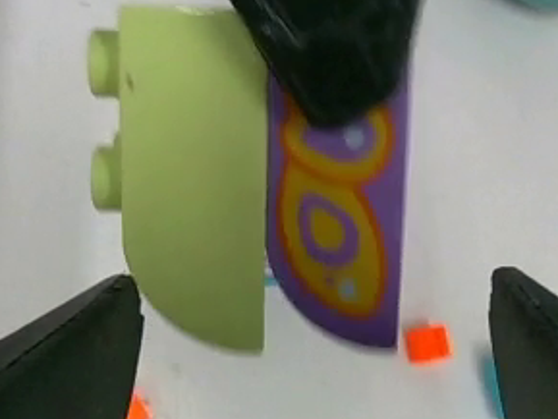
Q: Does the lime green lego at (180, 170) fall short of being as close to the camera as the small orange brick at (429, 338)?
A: no
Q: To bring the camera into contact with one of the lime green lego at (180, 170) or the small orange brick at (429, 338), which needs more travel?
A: the small orange brick
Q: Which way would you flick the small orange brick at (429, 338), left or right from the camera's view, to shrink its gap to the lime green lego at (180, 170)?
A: left
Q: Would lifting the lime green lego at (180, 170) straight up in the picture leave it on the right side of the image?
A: no
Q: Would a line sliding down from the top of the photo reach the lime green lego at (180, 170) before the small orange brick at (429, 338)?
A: yes
